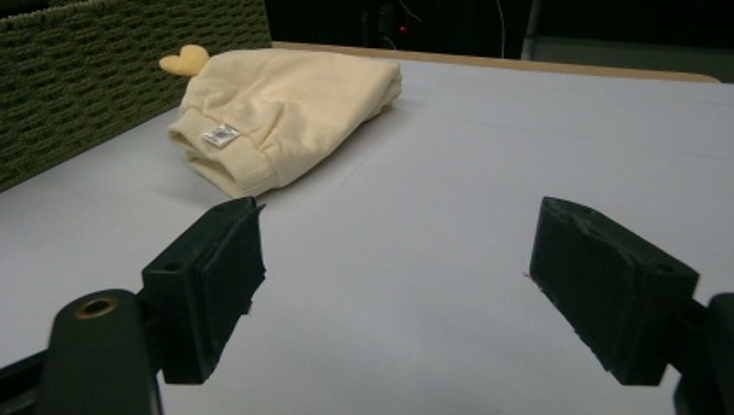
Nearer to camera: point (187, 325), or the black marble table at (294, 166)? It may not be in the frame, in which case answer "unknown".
unknown
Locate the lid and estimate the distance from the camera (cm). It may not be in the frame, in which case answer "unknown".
unknown
